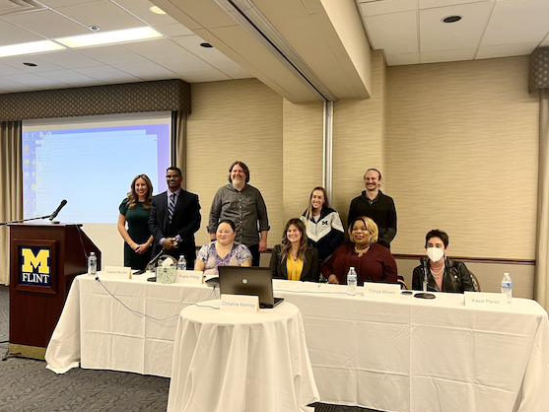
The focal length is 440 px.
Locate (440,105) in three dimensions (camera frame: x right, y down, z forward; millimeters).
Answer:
(1853, -1120, 4940)

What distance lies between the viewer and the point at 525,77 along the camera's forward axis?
4679 mm

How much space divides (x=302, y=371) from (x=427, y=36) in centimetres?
330

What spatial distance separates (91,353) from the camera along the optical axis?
328cm

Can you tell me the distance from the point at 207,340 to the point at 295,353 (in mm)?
468

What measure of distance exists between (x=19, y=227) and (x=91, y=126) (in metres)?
2.92

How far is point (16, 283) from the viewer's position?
3.67 m

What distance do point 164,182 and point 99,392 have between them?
11.1 ft

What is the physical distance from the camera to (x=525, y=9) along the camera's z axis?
11.7ft

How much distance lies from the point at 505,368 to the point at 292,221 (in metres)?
1.84

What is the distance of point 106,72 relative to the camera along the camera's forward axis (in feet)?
17.8

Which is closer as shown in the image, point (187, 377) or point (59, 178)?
point (187, 377)

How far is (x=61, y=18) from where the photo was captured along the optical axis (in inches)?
151

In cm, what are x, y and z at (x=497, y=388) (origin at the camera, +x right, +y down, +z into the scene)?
(118, 97, 234)

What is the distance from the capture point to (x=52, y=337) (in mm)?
3334

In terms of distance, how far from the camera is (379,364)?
2.58m

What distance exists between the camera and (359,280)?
3.41 meters

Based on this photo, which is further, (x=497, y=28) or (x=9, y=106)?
(x=9, y=106)

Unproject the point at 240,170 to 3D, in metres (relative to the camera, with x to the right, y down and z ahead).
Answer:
(-0.33, -0.35, 4.36)

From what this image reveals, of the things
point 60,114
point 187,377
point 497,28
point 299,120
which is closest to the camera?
point 187,377

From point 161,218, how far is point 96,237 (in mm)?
2417

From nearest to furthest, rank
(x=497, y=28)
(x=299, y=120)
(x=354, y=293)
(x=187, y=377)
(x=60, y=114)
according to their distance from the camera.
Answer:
(x=187, y=377), (x=354, y=293), (x=497, y=28), (x=299, y=120), (x=60, y=114)

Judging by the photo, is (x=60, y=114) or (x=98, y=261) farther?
(x=60, y=114)
